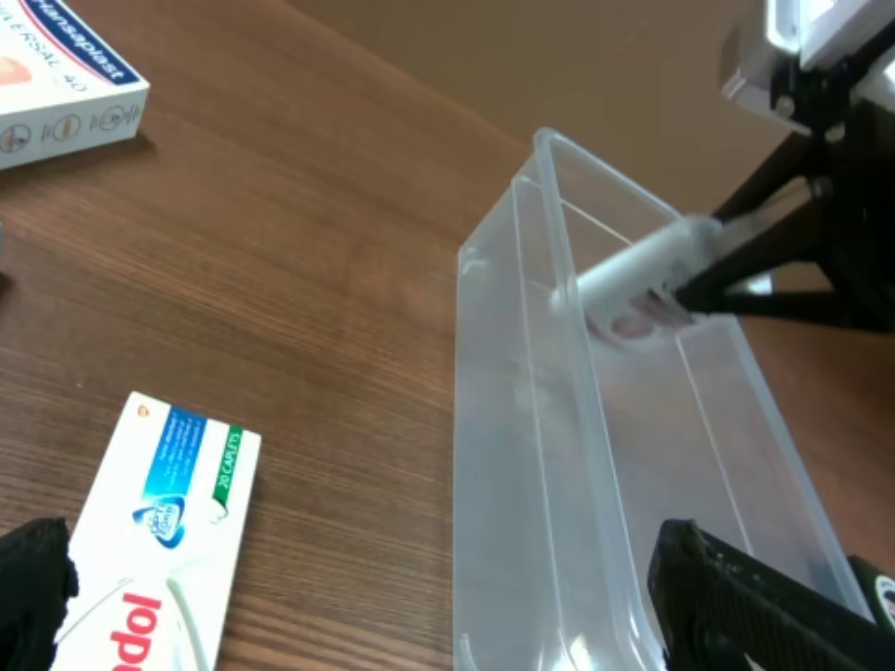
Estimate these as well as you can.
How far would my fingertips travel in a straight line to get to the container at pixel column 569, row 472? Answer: 14.2 cm.
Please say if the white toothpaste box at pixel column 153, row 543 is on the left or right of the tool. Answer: Left.
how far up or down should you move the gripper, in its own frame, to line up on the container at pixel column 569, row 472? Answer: 6.6 cm down.
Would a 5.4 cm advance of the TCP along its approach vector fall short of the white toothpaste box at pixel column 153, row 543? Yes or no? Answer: Yes.
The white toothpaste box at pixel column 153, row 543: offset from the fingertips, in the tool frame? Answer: 6.5 cm left, 6.9 cm down, 7.0 cm forward.
